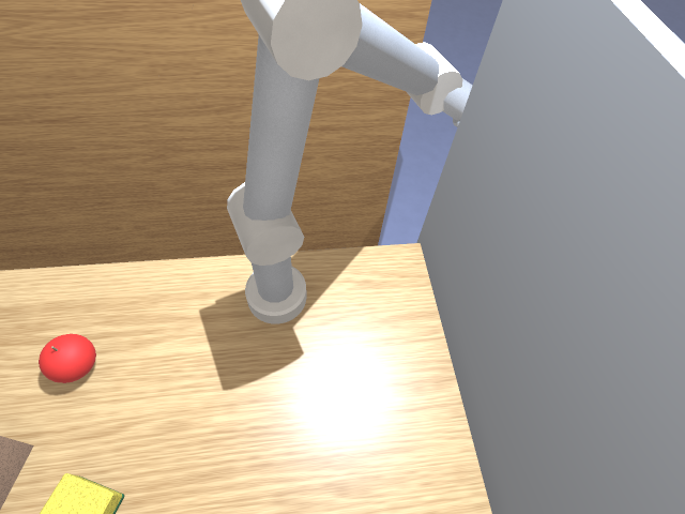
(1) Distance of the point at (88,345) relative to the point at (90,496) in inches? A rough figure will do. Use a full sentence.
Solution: The straight-line distance between the point at (90,496) and the point at (88,345) is 7in.
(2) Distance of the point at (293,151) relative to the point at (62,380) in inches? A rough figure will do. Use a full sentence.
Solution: The straight-line distance between the point at (62,380) and the point at (293,151) is 16in.
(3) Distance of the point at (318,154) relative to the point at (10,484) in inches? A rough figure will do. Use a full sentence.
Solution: The straight-line distance between the point at (10,484) and the point at (318,154) is 27in.
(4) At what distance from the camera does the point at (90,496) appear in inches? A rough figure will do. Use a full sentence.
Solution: The range from the camera to the point at (90,496) is 17in.
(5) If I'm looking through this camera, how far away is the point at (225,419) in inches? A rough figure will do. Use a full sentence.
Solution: Measured from the camera, the point at (225,419) is 20in away.
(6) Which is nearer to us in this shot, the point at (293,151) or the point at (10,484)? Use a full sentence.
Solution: Weighing the point at (293,151) against the point at (10,484) for camera distance, the nearer is the point at (293,151).
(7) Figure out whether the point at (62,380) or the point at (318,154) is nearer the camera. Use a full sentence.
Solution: Between the point at (318,154) and the point at (62,380), the one more in the foreground is the point at (62,380).
